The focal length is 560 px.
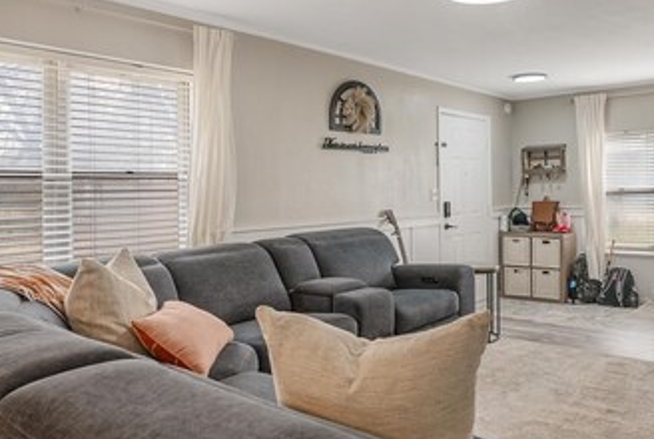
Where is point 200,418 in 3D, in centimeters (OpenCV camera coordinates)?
(-16, 27, 83)

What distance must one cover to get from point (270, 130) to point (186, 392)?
11.0 ft

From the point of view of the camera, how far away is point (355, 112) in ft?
15.4

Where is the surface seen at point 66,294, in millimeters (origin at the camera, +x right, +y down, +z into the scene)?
(-959, 274, 2354)

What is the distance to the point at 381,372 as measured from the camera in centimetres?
101

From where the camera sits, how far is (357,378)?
1029mm

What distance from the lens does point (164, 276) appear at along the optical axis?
10.5 feet

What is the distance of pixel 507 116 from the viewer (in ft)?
21.8

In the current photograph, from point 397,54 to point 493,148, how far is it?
234cm

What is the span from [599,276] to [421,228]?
7.03 feet

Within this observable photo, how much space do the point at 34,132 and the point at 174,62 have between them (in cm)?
90

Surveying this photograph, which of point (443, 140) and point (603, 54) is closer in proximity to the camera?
point (603, 54)

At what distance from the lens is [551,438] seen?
2.64 m

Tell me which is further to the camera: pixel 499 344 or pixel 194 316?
pixel 499 344

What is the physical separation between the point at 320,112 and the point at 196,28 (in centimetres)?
115

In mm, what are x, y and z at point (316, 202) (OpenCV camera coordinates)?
(-55, -142, 4481)

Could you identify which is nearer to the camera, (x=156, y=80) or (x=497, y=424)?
(x=497, y=424)

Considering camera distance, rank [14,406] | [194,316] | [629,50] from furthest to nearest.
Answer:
[629,50] → [194,316] → [14,406]

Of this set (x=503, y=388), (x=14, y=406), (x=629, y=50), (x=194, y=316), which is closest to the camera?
(x=14, y=406)

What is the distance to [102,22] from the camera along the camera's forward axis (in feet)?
11.2

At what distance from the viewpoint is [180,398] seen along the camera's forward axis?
917 millimetres

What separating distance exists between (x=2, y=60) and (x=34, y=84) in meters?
0.17

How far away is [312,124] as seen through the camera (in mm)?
4417
